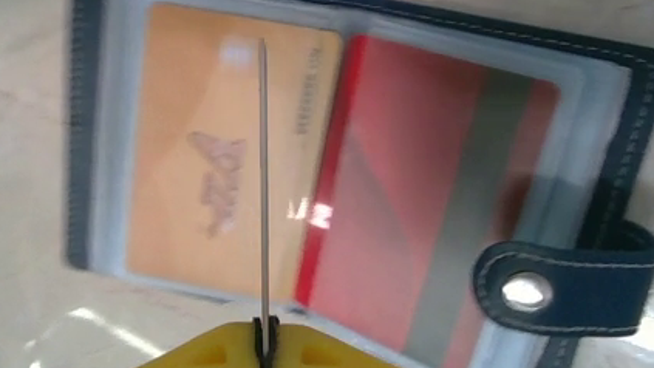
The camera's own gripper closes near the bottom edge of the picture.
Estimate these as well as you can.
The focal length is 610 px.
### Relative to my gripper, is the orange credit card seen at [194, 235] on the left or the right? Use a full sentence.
Relative to the gripper, the orange credit card seen at [194, 235] is on the left.

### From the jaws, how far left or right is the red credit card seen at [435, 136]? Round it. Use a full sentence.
The side offset from the fingertips to the red credit card seen at [435, 136] works out to 4 centimeters right.

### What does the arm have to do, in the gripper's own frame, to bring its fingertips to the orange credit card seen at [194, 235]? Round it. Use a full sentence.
Measured from the fingertips in the gripper's frame, the orange credit card seen at [194, 235] lies 2 centimeters left, 4 centimeters down and 9 centimeters forward.

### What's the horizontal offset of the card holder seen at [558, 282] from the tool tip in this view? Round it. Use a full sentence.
The TCP must translate sideways to align with the card holder seen at [558, 282], by 6 centimeters right.

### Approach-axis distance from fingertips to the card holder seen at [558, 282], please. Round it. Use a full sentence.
In the pointing direction, the distance still to close between the jaws and the card holder seen at [558, 282] is 4 centimeters.

